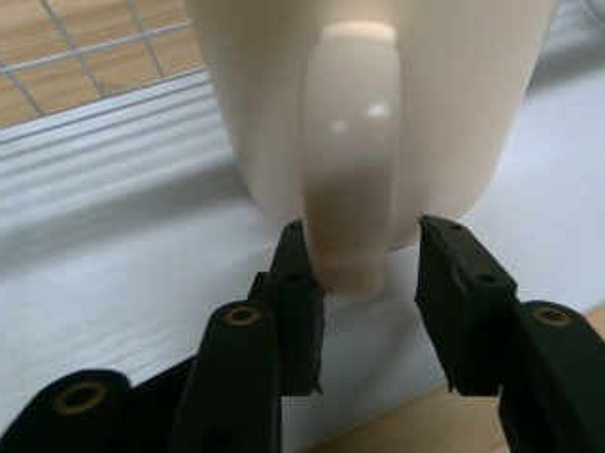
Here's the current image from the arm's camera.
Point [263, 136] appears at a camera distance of 10 centimetres.
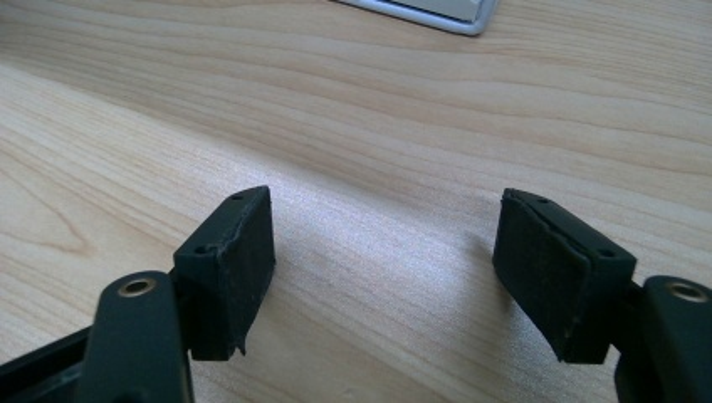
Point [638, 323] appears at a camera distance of 6 centimetres.
